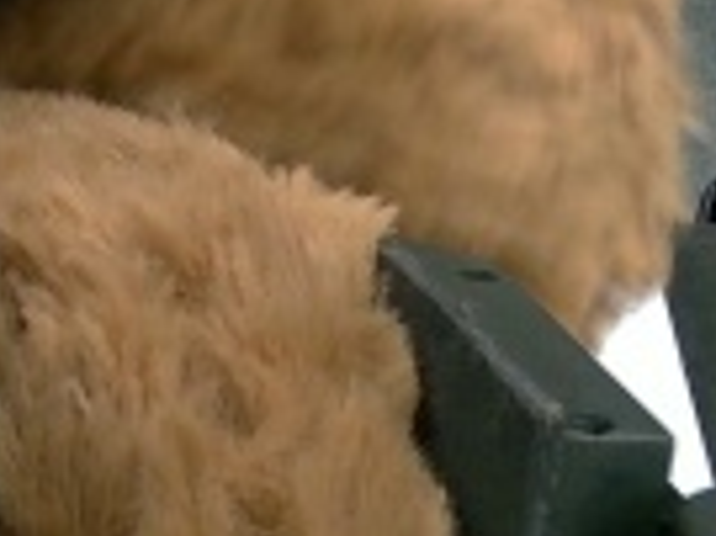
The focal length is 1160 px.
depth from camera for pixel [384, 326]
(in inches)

4.1

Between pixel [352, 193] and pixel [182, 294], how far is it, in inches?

1.2

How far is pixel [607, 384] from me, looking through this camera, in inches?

3.4

